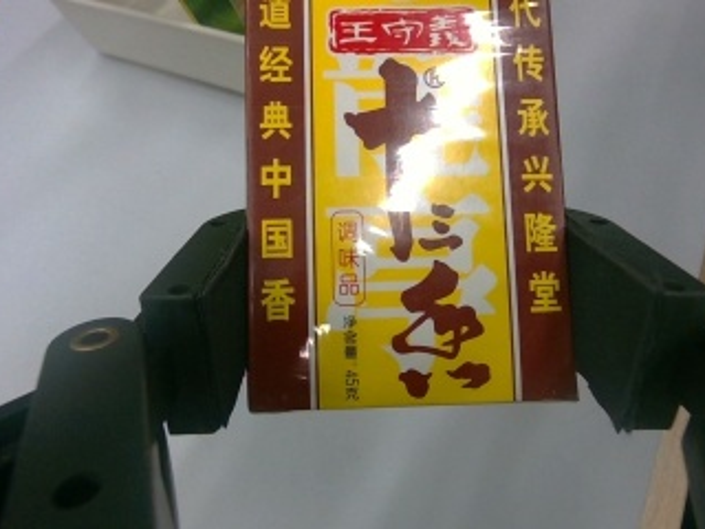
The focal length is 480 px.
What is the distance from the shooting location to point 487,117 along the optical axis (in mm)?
80

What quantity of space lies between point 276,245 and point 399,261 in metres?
0.020

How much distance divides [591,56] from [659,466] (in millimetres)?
203

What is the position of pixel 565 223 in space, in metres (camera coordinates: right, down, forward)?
(0.036, -0.007, 0.079)

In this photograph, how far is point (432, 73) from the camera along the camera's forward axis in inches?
3.21

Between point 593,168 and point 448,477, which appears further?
point 593,168

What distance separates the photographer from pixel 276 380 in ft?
0.249

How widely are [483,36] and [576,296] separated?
4.7cm

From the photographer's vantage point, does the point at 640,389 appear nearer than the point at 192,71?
Yes

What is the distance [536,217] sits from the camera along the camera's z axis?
7.9cm

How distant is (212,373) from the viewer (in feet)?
0.212

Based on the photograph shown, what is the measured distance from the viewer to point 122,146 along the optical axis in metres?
0.277

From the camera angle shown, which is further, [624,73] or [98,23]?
[98,23]

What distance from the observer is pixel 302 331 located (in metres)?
0.077

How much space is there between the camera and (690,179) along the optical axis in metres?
0.202

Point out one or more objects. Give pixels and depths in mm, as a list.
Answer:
- box [406, 199]: 79 mm

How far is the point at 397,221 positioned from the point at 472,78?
2.8 cm

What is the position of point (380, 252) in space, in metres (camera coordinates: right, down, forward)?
(0.005, -0.002, 0.078)
